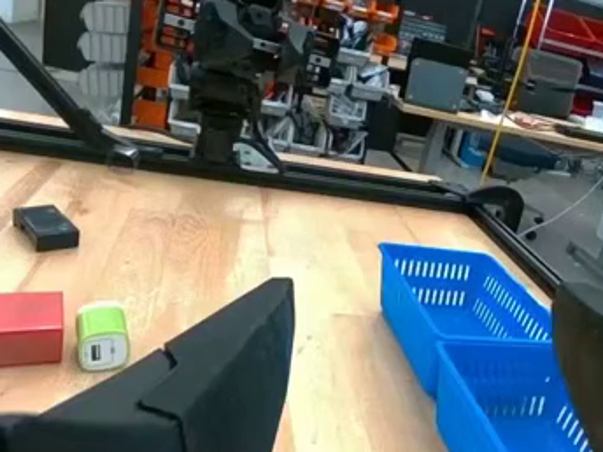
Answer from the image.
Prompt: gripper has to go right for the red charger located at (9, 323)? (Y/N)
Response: N.

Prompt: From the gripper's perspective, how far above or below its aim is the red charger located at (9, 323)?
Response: Nudge it 0.129 metres down.

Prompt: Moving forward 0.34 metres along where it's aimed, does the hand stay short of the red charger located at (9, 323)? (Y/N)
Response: N.

